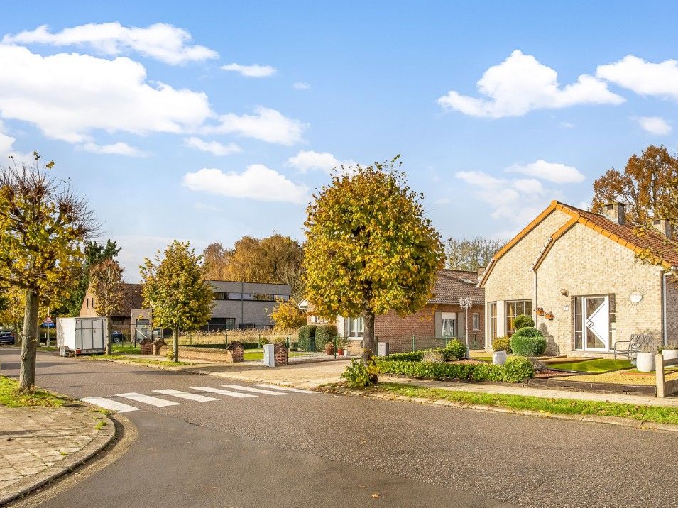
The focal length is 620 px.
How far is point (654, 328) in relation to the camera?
21.8 meters

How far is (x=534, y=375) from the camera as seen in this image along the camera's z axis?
17.5 meters

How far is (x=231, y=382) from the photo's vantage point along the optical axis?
20.9m

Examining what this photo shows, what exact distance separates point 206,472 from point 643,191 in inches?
1567

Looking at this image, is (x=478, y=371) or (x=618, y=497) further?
(x=478, y=371)

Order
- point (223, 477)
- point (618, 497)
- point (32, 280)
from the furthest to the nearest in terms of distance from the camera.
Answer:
point (32, 280) → point (223, 477) → point (618, 497)

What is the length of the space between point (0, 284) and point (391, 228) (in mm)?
10273

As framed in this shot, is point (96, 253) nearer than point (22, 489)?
No

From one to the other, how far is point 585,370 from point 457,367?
483cm

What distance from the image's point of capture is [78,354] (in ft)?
127

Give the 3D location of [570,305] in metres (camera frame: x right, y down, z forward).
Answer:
(9.41, 2.10, 24.96)

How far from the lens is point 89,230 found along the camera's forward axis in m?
17.2

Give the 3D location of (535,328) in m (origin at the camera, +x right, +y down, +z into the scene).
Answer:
(7.98, 3.05, 24.97)

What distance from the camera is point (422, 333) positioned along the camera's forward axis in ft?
117

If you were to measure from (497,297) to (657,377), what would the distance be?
15361mm

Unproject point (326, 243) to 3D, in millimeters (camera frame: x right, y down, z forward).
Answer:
(-352, -283, 17637)

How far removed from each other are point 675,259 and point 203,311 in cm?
2103

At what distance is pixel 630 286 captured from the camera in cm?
2286

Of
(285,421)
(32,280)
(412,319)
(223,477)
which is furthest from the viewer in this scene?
(412,319)

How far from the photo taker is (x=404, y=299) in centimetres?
1725

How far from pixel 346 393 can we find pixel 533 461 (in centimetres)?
919

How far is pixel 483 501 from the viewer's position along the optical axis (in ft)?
21.2

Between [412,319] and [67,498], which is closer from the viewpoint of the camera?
[67,498]
